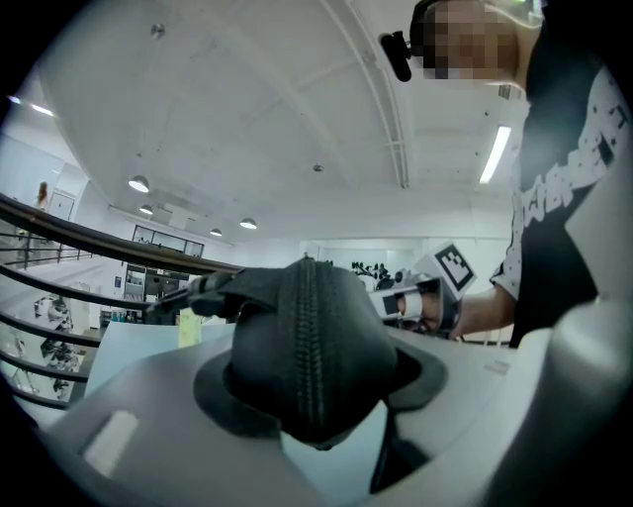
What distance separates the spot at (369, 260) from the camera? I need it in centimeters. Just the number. 511.8
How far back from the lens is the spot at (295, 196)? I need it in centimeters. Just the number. 453.8
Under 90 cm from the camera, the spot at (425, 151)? No
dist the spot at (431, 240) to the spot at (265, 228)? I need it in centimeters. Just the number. 521.8
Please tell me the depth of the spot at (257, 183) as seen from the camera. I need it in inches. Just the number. 156.1
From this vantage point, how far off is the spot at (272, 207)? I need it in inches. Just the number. 200.1
